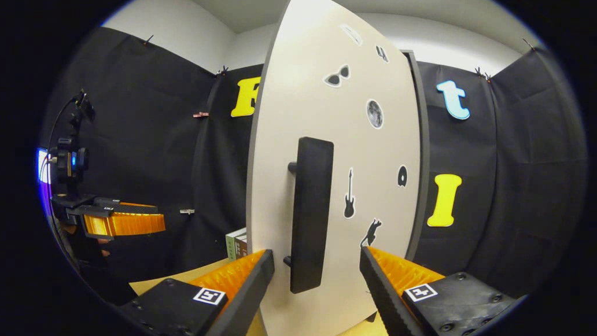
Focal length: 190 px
Pixel (432, 47) sits 72 centimeters from the camera.
Ranking pixel (383, 153) and pixel (306, 219) by depth, the farther comes out as pixel (383, 153).
In this photo, of pixel (336, 69) and pixel (255, 242), the more distant one is pixel (336, 69).
In camera coordinates, pixel (316, 209) has a depth of 15 centimeters.
The camera is separated from pixel (435, 202) by 70 centimeters.
